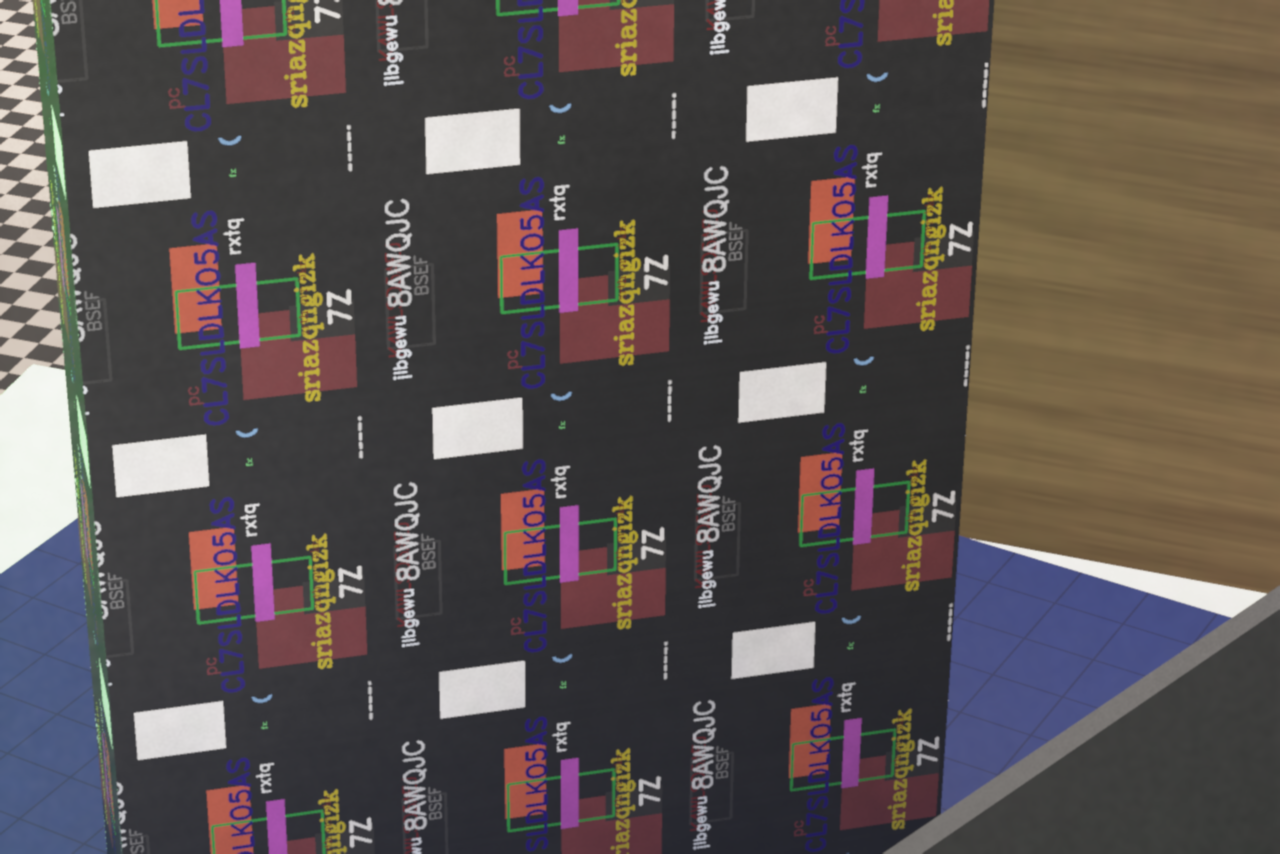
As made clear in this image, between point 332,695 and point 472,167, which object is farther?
point 332,695

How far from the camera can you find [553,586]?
0.78 metres

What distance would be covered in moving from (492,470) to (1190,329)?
1.842 ft

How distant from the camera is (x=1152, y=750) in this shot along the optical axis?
665mm

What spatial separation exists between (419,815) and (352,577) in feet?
0.23

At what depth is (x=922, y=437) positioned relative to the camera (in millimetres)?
781

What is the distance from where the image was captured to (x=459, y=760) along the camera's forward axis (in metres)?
0.79

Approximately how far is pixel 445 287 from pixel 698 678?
0.12 meters

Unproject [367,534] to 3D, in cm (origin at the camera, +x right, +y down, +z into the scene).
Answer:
(-6.1, 2.4, 75.7)

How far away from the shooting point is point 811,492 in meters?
0.78

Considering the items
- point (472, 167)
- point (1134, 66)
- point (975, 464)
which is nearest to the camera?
point (472, 167)

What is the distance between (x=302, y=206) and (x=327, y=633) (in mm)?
108

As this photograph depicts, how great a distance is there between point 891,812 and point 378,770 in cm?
13.1

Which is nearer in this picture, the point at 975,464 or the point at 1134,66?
the point at 1134,66

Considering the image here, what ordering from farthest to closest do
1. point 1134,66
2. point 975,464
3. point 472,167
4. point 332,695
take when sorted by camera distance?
1. point 975,464
2. point 1134,66
3. point 332,695
4. point 472,167

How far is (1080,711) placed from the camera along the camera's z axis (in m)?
0.95

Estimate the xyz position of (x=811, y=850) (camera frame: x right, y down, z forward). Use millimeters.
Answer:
(42, 104, 834)

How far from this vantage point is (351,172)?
71.2cm

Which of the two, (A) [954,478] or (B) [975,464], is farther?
(B) [975,464]

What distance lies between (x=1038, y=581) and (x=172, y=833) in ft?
1.05

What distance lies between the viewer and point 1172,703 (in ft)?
2.18

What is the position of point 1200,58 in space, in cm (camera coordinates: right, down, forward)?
(19.9, -13.1, 121.1)

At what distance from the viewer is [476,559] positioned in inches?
30.22
